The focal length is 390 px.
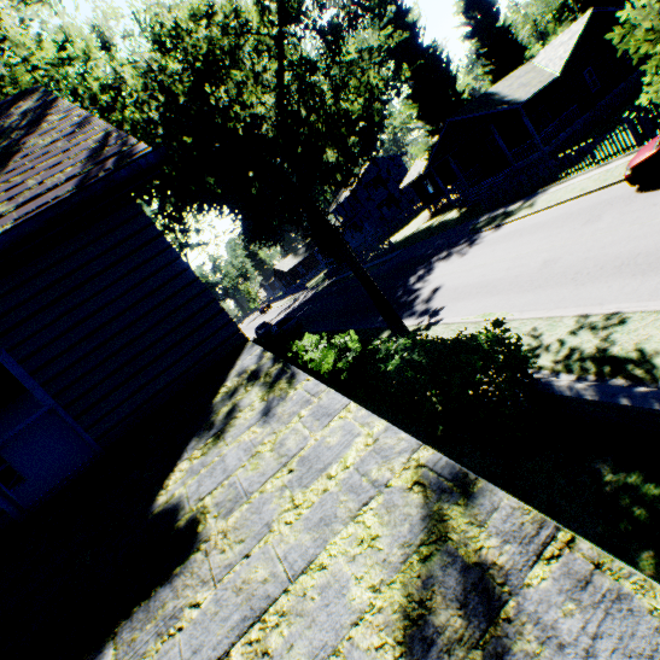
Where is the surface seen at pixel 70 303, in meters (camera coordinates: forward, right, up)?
(4.48, -2.94, 0.30)

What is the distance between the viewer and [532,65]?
30.2 m

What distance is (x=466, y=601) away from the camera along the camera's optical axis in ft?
4.41

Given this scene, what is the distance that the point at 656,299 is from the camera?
25.4ft

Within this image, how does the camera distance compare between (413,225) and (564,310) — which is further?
(413,225)

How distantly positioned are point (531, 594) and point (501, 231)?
68.8 ft

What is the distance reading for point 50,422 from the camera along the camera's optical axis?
506 inches

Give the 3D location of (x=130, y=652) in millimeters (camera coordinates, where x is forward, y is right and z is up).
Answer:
(1992, -999, -1625)

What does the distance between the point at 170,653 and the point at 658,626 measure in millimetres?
1970

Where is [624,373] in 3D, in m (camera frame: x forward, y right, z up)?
(6.55, 5.13, -0.76)

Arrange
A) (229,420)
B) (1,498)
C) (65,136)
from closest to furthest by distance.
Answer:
(229,420) < (1,498) < (65,136)

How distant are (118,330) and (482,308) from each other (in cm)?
1140

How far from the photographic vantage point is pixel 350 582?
5.38 ft

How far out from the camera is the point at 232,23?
12.0 meters

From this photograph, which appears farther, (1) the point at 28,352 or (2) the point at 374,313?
(2) the point at 374,313

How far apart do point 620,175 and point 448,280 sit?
25.3ft

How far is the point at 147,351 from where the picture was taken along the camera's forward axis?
15.5 ft

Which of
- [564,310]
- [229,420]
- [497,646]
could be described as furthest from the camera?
[564,310]

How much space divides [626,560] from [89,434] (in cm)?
636

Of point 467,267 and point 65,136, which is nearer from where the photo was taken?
point 65,136

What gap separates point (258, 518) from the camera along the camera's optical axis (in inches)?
89.5

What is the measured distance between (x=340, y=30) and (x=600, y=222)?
10.1m

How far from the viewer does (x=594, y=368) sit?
7.11m
